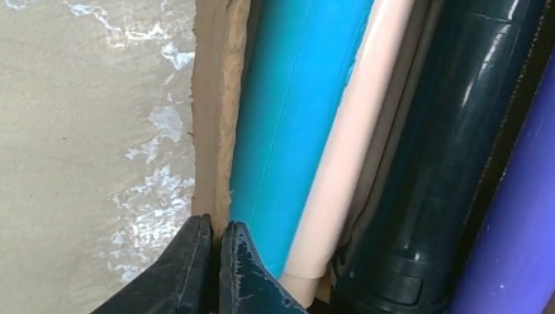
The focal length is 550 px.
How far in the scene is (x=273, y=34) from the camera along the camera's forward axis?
17.3cm

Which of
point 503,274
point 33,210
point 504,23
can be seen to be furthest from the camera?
point 33,210

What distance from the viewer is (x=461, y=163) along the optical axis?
200 millimetres

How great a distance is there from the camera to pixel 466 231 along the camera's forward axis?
22.0 cm

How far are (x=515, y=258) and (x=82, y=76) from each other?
21.4 centimetres

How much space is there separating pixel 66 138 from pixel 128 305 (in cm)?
21.8

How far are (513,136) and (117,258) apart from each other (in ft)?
0.686

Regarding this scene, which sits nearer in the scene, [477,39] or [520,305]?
[477,39]

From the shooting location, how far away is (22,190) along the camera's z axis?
0.287 meters

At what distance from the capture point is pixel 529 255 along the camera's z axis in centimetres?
20.5

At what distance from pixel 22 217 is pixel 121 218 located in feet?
0.176

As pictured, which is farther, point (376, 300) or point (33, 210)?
point (33, 210)

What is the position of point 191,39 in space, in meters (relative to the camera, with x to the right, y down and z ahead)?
(-0.044, -0.059, 0.274)

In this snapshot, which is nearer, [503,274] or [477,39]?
[477,39]

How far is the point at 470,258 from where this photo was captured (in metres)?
0.222

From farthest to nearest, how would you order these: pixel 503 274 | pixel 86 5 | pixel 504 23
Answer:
pixel 86 5 → pixel 503 274 → pixel 504 23

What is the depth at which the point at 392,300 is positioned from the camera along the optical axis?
21.8 centimetres

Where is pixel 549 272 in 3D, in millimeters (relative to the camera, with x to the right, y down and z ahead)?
(99, 42, 206)

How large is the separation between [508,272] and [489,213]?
0.075 ft

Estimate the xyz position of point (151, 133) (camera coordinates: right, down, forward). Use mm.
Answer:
(-67, -12, 285)

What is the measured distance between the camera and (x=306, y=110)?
7.21 inches

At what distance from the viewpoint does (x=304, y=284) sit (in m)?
0.219

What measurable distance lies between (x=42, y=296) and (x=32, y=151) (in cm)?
8.4
